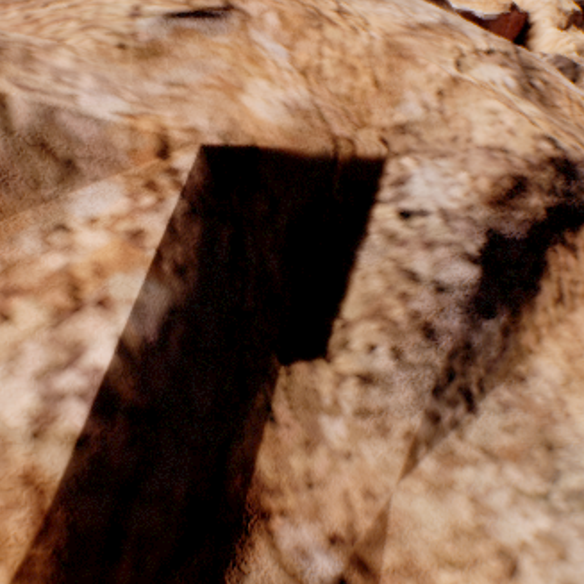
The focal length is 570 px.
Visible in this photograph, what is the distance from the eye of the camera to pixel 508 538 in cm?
444

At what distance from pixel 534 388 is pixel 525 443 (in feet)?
1.56

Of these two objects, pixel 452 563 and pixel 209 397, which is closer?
pixel 209 397

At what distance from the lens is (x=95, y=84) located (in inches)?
150

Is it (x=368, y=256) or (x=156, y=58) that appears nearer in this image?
(x=156, y=58)

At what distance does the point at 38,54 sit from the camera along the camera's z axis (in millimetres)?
3775

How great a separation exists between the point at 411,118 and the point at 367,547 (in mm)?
3964

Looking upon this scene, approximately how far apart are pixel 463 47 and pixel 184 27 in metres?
3.75

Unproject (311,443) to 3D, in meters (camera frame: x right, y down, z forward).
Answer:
(0.09, 1.01, 4.12)

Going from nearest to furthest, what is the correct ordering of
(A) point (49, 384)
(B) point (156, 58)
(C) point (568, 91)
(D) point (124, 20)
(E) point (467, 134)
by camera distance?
(A) point (49, 384)
(B) point (156, 58)
(D) point (124, 20)
(E) point (467, 134)
(C) point (568, 91)

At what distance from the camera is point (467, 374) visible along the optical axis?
4.83 m

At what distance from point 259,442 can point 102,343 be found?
59.5 inches

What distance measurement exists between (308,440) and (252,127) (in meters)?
2.34

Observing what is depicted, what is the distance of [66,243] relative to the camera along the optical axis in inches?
121

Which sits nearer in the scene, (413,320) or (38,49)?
(38,49)

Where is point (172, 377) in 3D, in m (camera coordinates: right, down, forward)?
(-0.67, 0.45, 3.12)

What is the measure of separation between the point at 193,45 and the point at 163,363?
9.94 feet

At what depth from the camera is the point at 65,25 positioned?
15.0ft

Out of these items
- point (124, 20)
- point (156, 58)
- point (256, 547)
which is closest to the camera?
point (256, 547)

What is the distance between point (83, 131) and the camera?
11.4 ft

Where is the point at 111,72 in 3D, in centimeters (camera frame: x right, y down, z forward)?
(-139, -169, 406)

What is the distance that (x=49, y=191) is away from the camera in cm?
328

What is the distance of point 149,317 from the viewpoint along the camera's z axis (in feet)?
9.86
